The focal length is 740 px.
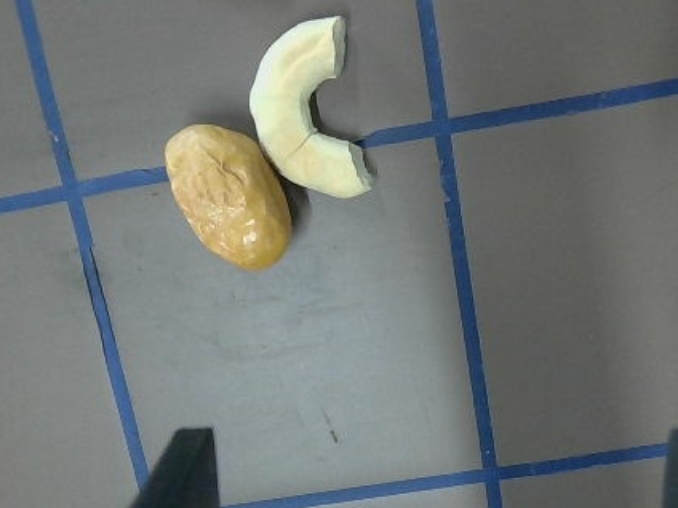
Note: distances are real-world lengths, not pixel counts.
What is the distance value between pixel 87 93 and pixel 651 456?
429 millimetres

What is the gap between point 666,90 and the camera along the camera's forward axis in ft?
1.470

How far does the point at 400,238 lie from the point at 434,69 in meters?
0.107

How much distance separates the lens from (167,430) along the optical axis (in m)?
0.494

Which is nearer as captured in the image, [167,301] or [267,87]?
[267,87]

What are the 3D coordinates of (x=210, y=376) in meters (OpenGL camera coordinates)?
(-0.084, -0.081, -0.489)

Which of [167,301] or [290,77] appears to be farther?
[167,301]

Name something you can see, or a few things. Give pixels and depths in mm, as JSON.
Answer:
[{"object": "pale curved rind", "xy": [298, 128], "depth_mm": 441}]

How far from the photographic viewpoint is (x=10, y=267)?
49.2 cm

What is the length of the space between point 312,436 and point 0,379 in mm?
209

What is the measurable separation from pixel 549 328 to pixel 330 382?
0.480 ft

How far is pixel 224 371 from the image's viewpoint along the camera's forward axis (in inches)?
19.22

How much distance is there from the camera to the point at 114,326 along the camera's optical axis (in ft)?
1.609

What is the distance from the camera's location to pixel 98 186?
1.575ft

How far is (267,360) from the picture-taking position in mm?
485

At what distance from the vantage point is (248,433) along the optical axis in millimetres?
490

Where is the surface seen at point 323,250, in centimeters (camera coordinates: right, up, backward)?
(-1.0, 0.2, -47.6)
